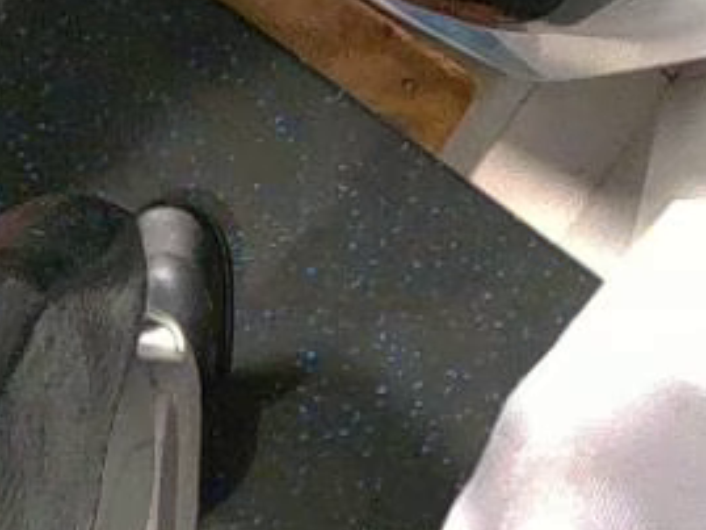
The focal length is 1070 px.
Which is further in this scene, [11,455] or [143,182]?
[143,182]

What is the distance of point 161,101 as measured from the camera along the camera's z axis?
61.6cm

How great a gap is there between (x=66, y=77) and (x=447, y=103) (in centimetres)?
23.9

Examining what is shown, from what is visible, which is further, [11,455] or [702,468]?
[702,468]

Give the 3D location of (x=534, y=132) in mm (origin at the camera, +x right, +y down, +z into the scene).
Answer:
(130, -97, 766)

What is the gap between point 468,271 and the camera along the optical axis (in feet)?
2.12

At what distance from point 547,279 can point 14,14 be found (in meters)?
0.35

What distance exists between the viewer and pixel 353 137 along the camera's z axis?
0.63 m

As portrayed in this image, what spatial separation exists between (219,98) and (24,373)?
0.56 metres

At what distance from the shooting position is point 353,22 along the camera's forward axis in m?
0.67

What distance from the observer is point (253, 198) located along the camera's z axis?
0.63 metres

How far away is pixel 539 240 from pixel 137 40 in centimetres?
26.8

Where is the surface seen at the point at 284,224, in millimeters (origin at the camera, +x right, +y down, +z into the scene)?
(-41, -25, 633)

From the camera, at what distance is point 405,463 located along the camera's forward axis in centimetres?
65.6

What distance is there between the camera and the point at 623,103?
76.0 cm

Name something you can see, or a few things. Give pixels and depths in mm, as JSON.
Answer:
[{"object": "floor", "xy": [108, 51], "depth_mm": 609}]

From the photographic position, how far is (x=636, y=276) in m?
0.31
